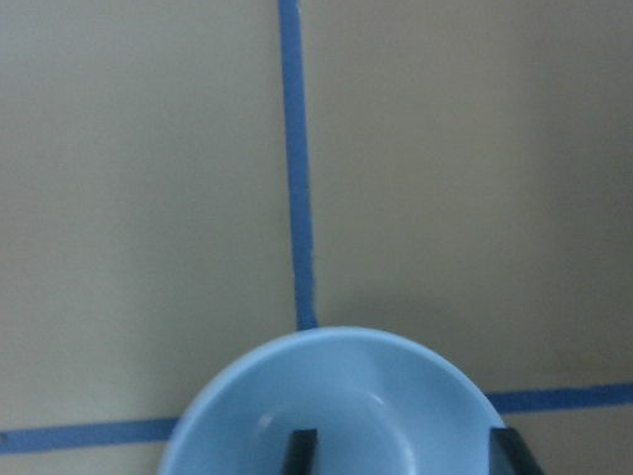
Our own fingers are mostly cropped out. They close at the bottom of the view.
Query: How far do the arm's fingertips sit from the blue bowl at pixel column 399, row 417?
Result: It measures 80 mm.
